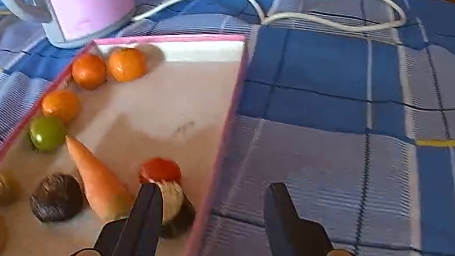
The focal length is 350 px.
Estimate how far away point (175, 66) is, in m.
0.38
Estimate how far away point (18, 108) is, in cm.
36.2
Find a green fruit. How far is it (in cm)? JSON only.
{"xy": [46, 133], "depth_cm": 28.3}
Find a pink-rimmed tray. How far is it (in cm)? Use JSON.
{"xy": [220, 146], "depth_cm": 23.7}
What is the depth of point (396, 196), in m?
0.22
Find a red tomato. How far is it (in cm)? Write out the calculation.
Pixel: (159, 169)
Edges: (140, 169), (180, 170)
Size in the image = sqrt((180 - 140)^2 + (170 - 169)^2) = 40 px
Real size: about 2.8 cm
Distance from the camera = focal length * real size / size in the image = 350 * 2.8 / 40 = 24.5 cm
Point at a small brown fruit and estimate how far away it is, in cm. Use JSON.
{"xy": [3, 188], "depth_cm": 23.8}
